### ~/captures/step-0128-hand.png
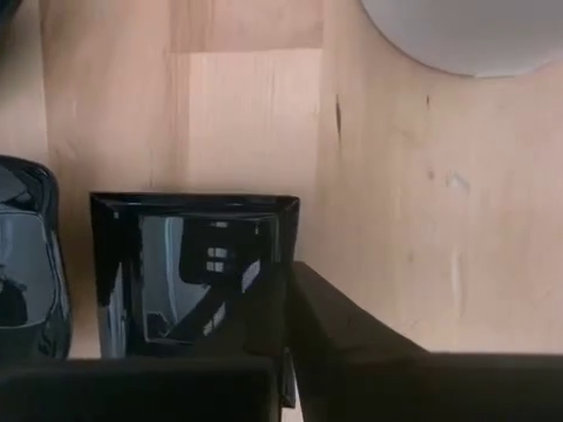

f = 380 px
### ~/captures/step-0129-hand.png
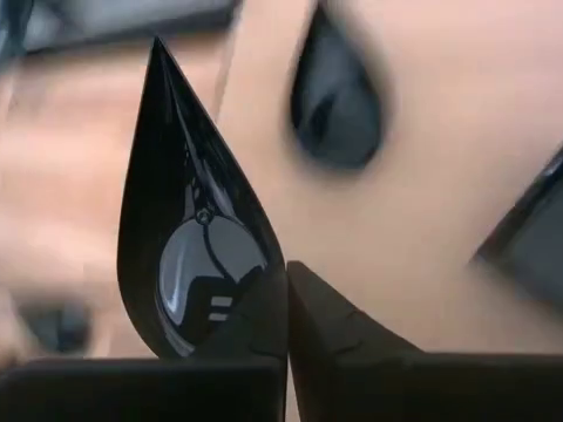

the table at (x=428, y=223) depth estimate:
176 millimetres
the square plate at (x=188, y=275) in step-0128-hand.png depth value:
110 millimetres
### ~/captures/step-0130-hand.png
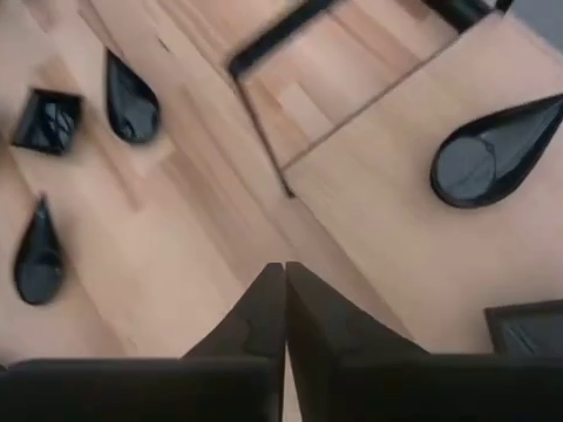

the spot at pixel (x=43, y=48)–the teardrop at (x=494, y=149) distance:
425 millimetres
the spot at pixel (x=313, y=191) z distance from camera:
270 millimetres
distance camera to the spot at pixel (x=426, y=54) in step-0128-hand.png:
106 millimetres
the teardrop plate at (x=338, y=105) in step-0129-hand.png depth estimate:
189 millimetres
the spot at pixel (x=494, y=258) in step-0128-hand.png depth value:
114 millimetres
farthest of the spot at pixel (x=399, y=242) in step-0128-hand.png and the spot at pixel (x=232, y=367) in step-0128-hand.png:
the spot at pixel (x=399, y=242) in step-0128-hand.png
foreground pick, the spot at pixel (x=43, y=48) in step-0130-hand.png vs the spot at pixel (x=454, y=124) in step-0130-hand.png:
the spot at pixel (x=454, y=124) in step-0130-hand.png
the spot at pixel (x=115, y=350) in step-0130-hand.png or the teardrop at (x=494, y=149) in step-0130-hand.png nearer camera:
the teardrop at (x=494, y=149) in step-0130-hand.png
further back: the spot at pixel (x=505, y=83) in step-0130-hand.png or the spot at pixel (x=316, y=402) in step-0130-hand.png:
the spot at pixel (x=505, y=83) in step-0130-hand.png
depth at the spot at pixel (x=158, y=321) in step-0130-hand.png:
303 millimetres
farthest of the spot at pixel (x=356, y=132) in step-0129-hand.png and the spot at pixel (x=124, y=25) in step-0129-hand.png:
the spot at pixel (x=124, y=25) in step-0129-hand.png
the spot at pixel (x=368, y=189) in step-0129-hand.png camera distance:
190 millimetres
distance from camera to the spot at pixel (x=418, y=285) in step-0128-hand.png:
117 millimetres
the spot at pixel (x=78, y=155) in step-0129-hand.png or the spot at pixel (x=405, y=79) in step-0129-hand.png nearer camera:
the spot at pixel (x=405, y=79) in step-0129-hand.png
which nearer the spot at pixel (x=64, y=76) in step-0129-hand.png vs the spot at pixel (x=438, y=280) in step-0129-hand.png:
the spot at pixel (x=438, y=280) in step-0129-hand.png
